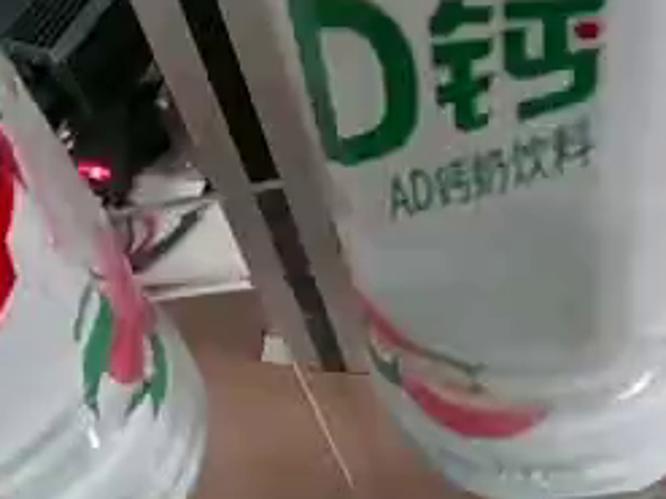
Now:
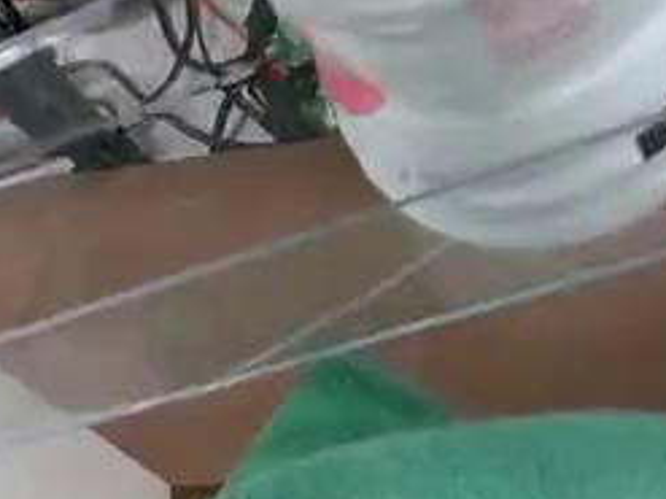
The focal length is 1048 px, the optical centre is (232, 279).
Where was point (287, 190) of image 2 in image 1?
hidden
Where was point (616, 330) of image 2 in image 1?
out of view
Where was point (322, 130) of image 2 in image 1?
hidden
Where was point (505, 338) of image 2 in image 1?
out of view
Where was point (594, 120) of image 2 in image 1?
out of view
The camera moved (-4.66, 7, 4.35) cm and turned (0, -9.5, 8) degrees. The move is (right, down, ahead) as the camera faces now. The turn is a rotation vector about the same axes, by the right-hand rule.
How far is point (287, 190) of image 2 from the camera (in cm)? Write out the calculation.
Same point in image 1: hidden, so can't triangulate
Depth: about 45.4 cm
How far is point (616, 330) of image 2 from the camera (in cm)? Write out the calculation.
Same point in image 1: out of view, so can't triangulate
Depth: about 35.6 cm
